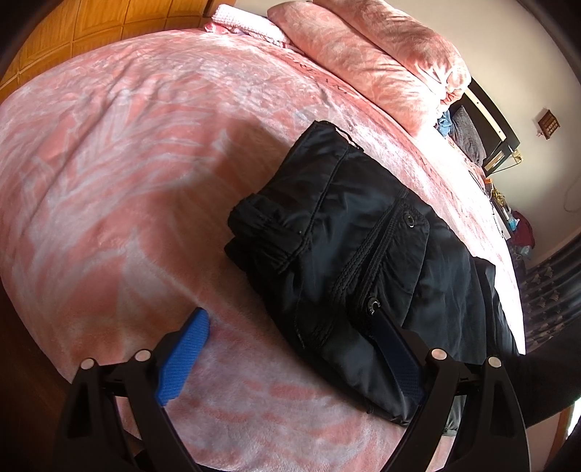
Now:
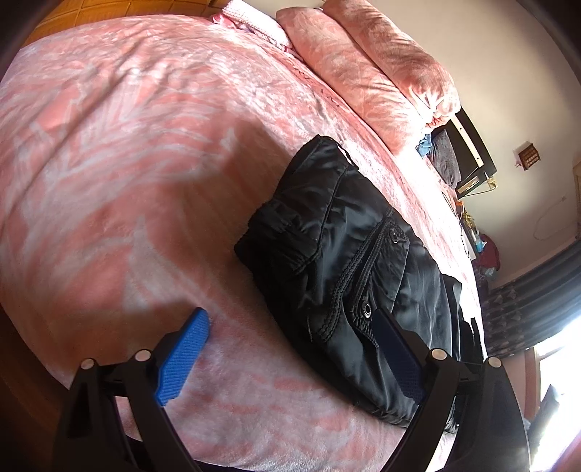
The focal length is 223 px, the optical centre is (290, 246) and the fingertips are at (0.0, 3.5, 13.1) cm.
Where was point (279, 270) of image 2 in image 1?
[262, 270]
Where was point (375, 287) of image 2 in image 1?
[386, 280]
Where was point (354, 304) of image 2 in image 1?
[359, 302]
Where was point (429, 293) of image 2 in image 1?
[458, 281]
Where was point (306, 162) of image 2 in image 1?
[298, 150]
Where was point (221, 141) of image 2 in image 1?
[213, 144]
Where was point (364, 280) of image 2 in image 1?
[372, 273]
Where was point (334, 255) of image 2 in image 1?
[333, 248]
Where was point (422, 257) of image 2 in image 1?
[446, 241]
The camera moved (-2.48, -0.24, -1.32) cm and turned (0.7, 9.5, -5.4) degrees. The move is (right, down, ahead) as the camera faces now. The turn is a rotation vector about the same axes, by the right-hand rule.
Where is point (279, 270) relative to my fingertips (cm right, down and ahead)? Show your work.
Match in image 1: (262, 270)
Lens distortion: small
With the camera's turn undone = (262, 270) rotated by (-0.7, -9.5, 5.4) degrees = (221, 269)
Shift in x = 221 - 279 = -58 px
Pixels from centre = 221 - 290 = -69 px
Depth = (focal length * move right - pixels from centre * move ahead) / shift = (223 * (-2.48) - (-69) * (-1.32)) / (-58) = (-553.04 - 91.08) / (-58) = -644.12 / (-58) = 11.1 cm
Right of the camera = (x - centre x) * depth / focal length = (279 - 290) * 11.1 / 223 = -0.5 cm
Down from the camera = (y - centre y) * depth / focal length = (270 - 246) * 11.1 / 223 = 1.2 cm
From the fingertips = (right, down, depth) - fingertips = (-0.5, 1.2, 11.1) - (0.0, 3.5, 13.1) = (-0.5, -2.3, -2.0) cm
Between the fingers? no
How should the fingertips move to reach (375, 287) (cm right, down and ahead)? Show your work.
Match in image 1: (386, 280)
Lens distortion: small
With the camera's turn undone = (386, 280) rotated by (-0.7, -9.5, 5.4) degrees = (341, 288)
Shift in x = 341 - 375 = -34 px
Pixels from centre = 341 - 290 = 51 px
Depth = (focal length * move right - pixels from centre * move ahead) / shift = (223 * (-2.48) - 51 * (-1.32)) / (-34) = (-553.04 - (-67.32)) / (-34) = -485.72 / (-34) = 14.3 cm
Right of the camera ~ 5.8 cm
Down from the camera ~ 2.8 cm
From the fingertips = (right, down, depth) - fingertips = (5.8, 2.8, 14.3) - (0.0, 3.5, 13.1) = (5.8, -0.7, 1.2) cm
Between the fingers? no
